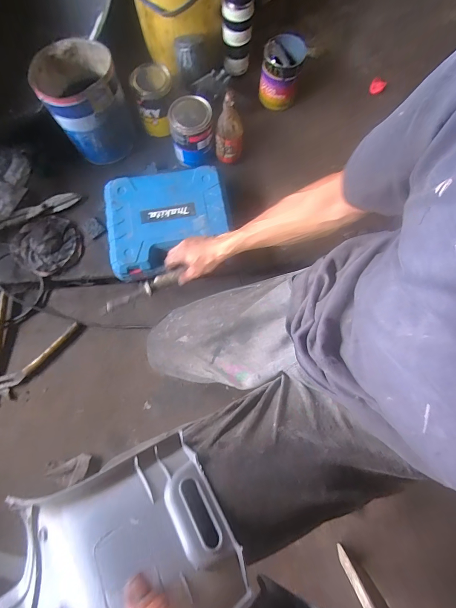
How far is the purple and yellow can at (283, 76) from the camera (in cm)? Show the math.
Edges: (291, 33), (267, 109)
Physical span ≈ 20.6 cm
Apparent span = √((291 − 267)² + (109 − 33)²) = 80 px
Focal length ≈ 310 px
Depth = focal length × physical span ÷ apparent span = 310 × 20.6 ÷ 80 = 79.8 cm
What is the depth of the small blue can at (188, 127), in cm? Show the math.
Edges: (188, 95), (196, 167)
Physical span ≈ 18.1 cm
Apparent span = √((196 − 188)² + (167 − 95)²) = 72 px
Depth = focal length × physical span ÷ apparent span = 310 × 18.1 ÷ 72 = 77.9 cm
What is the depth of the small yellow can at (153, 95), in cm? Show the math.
Edges: (150, 62), (150, 136)
Physical span ≈ 18.8 cm
Apparent span = 136 − 62 = 74 px
Depth = focal length × physical span ÷ apparent span = 310 × 18.8 ÷ 74 = 78.8 cm
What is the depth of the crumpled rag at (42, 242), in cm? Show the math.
Edges: (9, 246), (85, 246)
Physical span ≈ 18.2 cm
Apparent span = 85 − 9 = 76 px
Depth = focal length × physical span ÷ apparent span = 310 × 18.2 ÷ 76 = 74.2 cm
